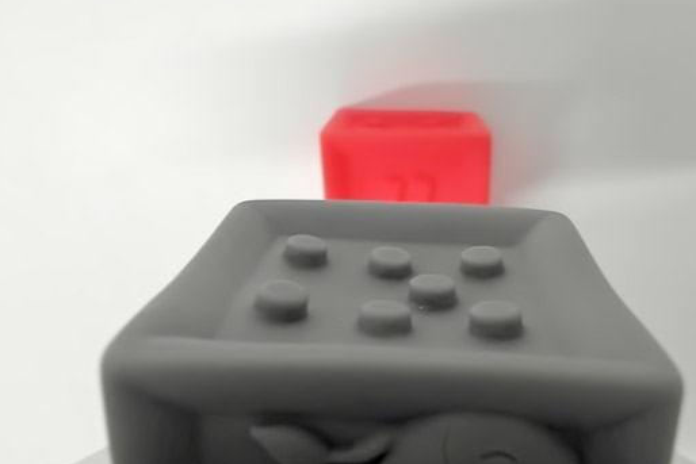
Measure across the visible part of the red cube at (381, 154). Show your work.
Actual span ~ 5.4 cm
Edge pixels: (322, 153), (490, 158)
Apparent span = sqrt((490 - 322)**2 + (158 - 153)**2) = 168 px
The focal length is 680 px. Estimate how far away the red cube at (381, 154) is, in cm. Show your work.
Distance from the camera = focal length * actual span / apparent span = 680 * 5.4 / 168 = 21.9 cm
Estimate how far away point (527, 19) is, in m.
0.254
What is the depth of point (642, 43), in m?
0.256
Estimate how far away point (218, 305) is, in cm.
7.9
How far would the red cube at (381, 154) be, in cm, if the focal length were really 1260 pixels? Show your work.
Distance from the camera = focal length * actual span / apparent span = 1260 * 5.4 / 168 = 40.5 cm
